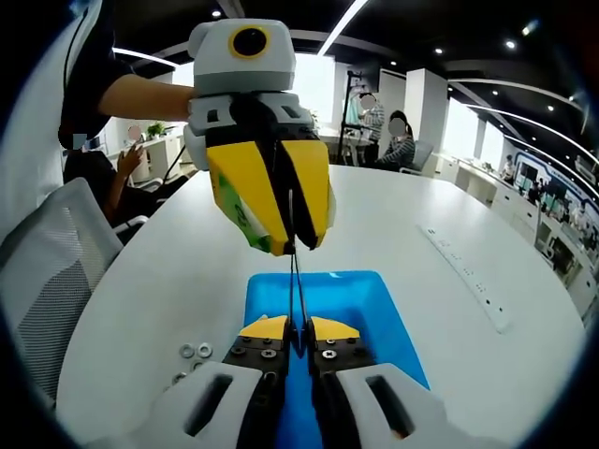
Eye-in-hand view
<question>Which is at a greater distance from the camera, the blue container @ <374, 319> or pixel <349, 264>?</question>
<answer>Given the blue container @ <374, 319> and pixel <349, 264>, the farther one from the lens is pixel <349, 264>.</answer>
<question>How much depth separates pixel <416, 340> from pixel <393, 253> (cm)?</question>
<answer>Measured from the camera, pixel <393, 253> sits behind pixel <416, 340> by 13.0 centimetres.</answer>
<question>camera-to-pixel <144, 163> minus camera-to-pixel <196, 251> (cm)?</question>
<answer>The distance from the camera to pixel <144, 163> exceeds that to pixel <196, 251> by 220.9 centimetres.</answer>
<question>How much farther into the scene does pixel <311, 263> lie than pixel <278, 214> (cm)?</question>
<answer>The distance from the camera to pixel <311, 263> exceeds that to pixel <278, 214> by 20.3 centimetres.</answer>
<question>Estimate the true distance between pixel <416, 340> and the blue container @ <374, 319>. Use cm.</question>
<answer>The straight-line distance between pixel <416, 340> and the blue container @ <374, 319> is 6.4 centimetres.</answer>
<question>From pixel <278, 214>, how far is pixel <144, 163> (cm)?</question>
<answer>As the crow flies, pixel <278, 214> to pixel <144, 163> is 377.0 centimetres.</answer>
